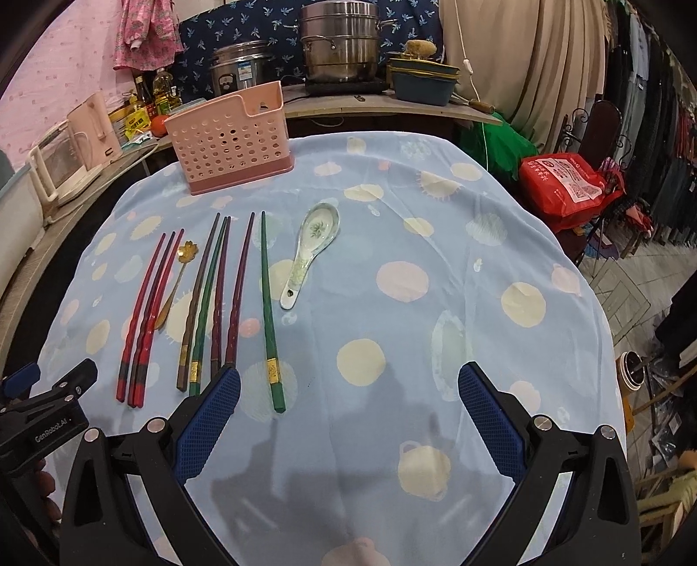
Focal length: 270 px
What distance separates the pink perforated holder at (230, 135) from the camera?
32.2 cm, roughly.
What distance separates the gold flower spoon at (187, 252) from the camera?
27.3 cm, roughly.
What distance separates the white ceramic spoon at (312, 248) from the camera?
26.9 cm, roughly.
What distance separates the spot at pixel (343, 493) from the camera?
13.3 cm, roughly.
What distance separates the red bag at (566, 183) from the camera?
65.9 cm, roughly.
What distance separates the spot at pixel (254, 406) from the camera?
17.2 cm, roughly.
